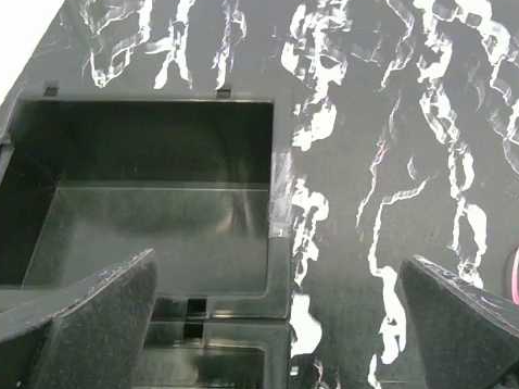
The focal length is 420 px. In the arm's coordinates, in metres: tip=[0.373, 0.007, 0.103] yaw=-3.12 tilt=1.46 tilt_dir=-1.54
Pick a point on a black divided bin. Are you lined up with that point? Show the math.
Black divided bin: pixel (101, 178)
Going straight down, the gripper lands at: (282, 282)
Error right in the picture ≈ -0.118 m
Error up in the picture ≈ 0.100 m
Picture right, in the arm's axes = (cos(yaw), sin(yaw)) = (cos(-3.12), sin(-3.12)) = (-1.000, -0.022)
Picture up, in the arm's axes = (-sin(yaw), cos(yaw)) = (0.022, -1.000)
Move = error right · picture right + error up · picture up = -0.118 · (-1.000, -0.022) + 0.100 · (0.022, -1.000) = (0.120, -0.097) m
Target = tip + move = (0.373, 0.007) + (0.120, -0.097) = (0.493, -0.090) m
Length of the move = √(0.120² + (-0.097)²) = 0.154 m
Lined up (within 0.02 m)? 0.154 ≥ 0.02, so no
